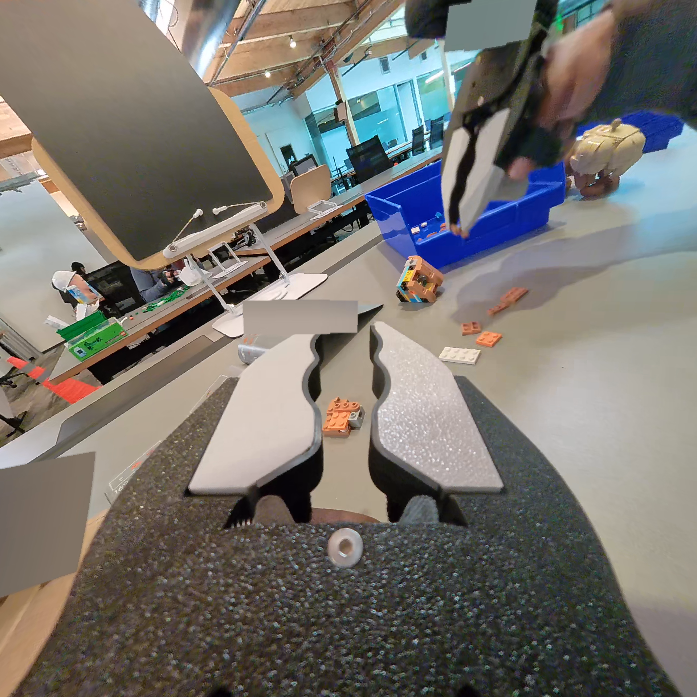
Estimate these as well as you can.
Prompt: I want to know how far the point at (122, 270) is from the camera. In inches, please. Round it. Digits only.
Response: 120

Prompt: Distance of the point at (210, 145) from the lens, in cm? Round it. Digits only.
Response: 54

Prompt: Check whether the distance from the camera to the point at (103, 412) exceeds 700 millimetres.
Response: No

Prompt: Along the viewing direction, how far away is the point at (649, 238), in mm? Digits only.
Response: 300

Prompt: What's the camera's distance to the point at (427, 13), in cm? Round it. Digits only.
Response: 21

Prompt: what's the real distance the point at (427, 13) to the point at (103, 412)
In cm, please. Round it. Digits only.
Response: 60

